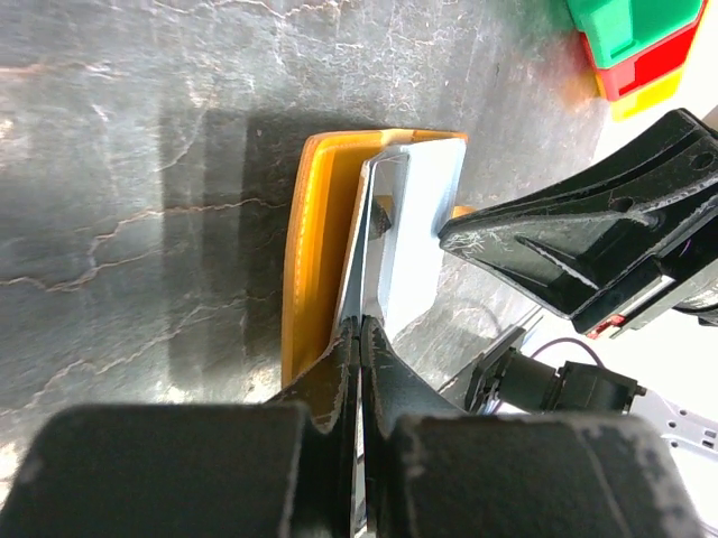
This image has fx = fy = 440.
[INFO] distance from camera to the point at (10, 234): 8.2 cm
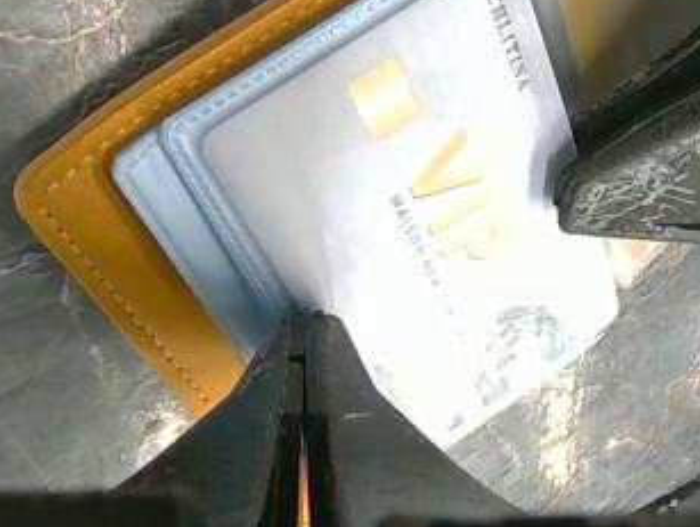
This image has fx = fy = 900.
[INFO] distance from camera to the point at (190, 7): 12.6 cm
